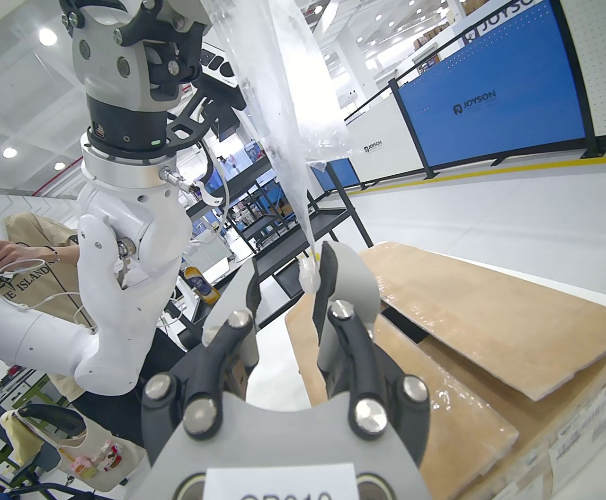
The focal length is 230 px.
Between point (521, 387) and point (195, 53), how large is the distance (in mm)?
282

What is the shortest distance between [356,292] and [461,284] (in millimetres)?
185

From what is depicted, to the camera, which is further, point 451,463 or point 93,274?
point 93,274

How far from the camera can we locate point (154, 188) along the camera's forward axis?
0.20 m

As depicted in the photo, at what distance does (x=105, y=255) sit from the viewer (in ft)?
0.71

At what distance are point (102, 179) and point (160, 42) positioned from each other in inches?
4.80

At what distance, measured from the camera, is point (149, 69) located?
0.444 feet

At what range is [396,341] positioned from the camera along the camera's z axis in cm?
20.2

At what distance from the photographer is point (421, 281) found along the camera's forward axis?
24.5 centimetres

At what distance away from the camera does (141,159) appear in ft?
0.59

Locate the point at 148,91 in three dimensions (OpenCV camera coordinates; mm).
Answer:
(-99, -104, 141)

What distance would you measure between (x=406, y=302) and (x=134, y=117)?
0.28m

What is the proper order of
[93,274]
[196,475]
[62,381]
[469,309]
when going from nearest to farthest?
[196,475], [469,309], [93,274], [62,381]

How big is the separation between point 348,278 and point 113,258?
0.23 m

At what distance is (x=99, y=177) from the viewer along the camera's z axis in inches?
7.30

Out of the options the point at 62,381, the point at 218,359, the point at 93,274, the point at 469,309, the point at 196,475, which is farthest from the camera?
the point at 62,381

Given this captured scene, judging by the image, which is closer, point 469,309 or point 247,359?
point 247,359

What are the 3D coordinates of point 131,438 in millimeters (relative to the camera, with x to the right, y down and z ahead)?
(-492, 556, 624)

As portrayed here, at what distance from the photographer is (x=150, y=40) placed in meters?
0.13

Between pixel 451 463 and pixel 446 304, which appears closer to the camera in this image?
pixel 451 463

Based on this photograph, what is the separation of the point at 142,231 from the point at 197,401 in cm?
20.9

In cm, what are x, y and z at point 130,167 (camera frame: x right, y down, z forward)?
(-13.8, -6.6, 17.9)

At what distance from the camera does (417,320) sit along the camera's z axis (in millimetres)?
193
